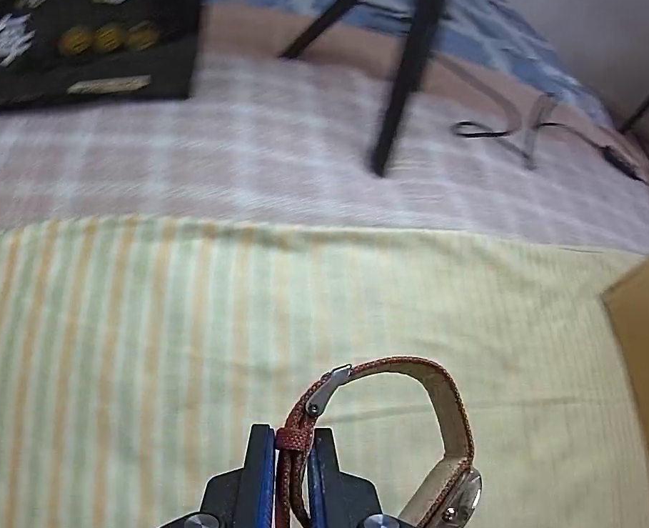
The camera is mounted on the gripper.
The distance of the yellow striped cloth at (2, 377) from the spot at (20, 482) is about 44 mm.
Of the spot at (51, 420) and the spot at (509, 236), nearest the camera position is the spot at (51, 420).
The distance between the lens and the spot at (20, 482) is 121 mm.
